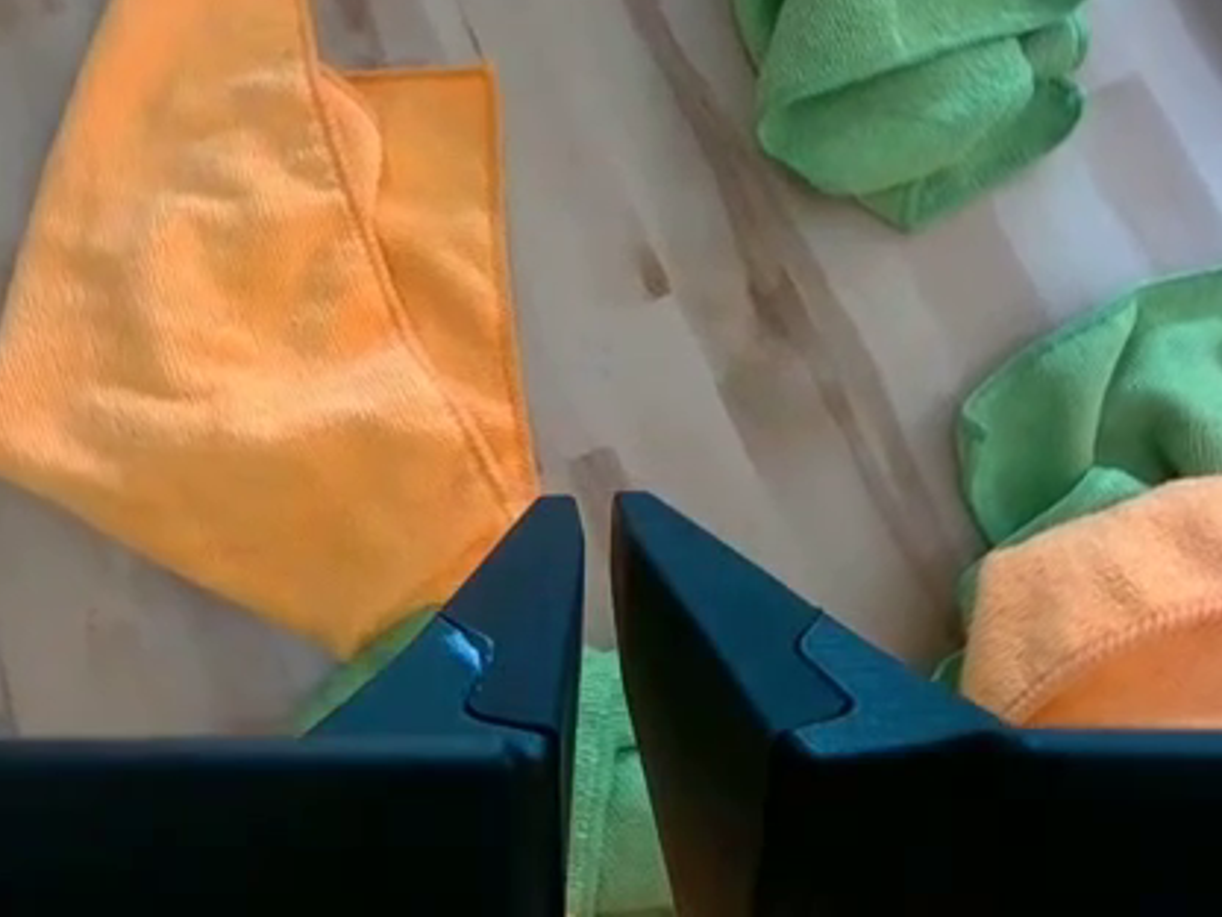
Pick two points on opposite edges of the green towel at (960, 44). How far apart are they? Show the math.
Real size ≈ 13.0 cm
Opposite edges: (744, 44), (1085, 44)
Size in the image = 1085 − 744 = 341 px
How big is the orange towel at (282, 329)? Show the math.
Real size ≈ 19.9 cm
Opposite edges: (165, 563), (411, 72)
Size in the image = √((411 − 165)² + (563 − 72)²) = 549 px
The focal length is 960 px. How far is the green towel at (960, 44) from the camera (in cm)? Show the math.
Depth = focal length × real size ÷ size in the image = 960 × 13.0 ÷ 341 = 36.6 cm
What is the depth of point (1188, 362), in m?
0.34
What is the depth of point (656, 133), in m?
0.37
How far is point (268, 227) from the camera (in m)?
0.33
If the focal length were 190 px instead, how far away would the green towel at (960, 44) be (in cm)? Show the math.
Depth = focal length × real size ÷ size in the image = 190 × 13.0 ÷ 341 = 7.2 cm
